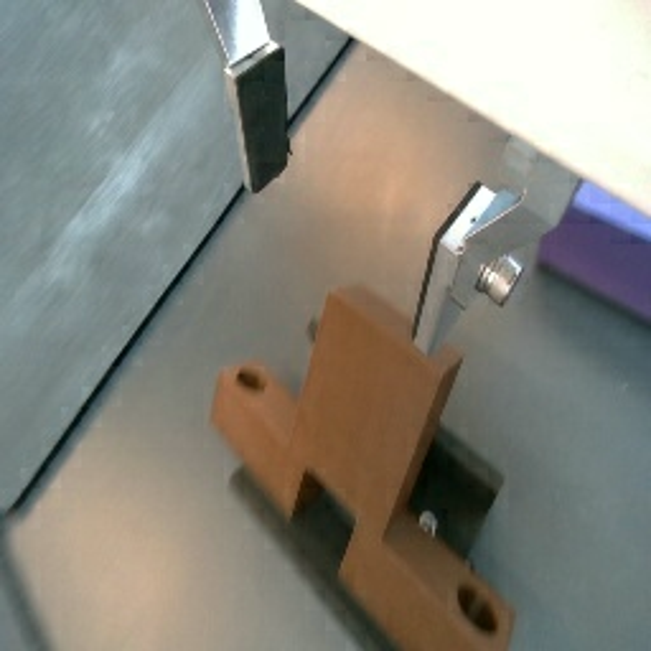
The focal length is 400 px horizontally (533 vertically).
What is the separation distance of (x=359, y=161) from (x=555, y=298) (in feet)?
0.561

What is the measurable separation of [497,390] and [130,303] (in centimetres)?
28.0

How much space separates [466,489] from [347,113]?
26.3 cm

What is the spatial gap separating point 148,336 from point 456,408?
0.802 ft

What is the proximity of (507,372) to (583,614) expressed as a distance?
0.330 ft

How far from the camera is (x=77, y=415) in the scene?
32.2 centimetres

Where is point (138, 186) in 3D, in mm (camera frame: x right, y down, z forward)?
(-148, -85, 325)

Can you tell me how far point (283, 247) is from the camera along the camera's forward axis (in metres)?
0.326

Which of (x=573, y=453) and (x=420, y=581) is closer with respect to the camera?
(x=420, y=581)

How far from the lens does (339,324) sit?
0.614 feet

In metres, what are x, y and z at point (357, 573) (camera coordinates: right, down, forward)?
(0.019, 0.093, 0.196)

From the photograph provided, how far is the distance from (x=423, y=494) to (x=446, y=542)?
2.2 cm

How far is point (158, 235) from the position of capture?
0.331m

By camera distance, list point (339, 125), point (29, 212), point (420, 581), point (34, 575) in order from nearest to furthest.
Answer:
point (420, 581) → point (34, 575) → point (29, 212) → point (339, 125)

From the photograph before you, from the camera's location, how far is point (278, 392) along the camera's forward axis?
249 mm

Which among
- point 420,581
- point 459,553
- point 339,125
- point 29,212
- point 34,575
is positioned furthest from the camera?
point 339,125

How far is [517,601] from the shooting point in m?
0.205

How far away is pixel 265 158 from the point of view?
157mm

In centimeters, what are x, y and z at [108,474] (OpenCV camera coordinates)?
(-15.7, 8.4, 29.5)

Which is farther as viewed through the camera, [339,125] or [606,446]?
[339,125]

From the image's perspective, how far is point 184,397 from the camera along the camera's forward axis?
30.0 centimetres

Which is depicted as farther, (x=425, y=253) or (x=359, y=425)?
(x=425, y=253)

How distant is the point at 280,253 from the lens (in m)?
0.325
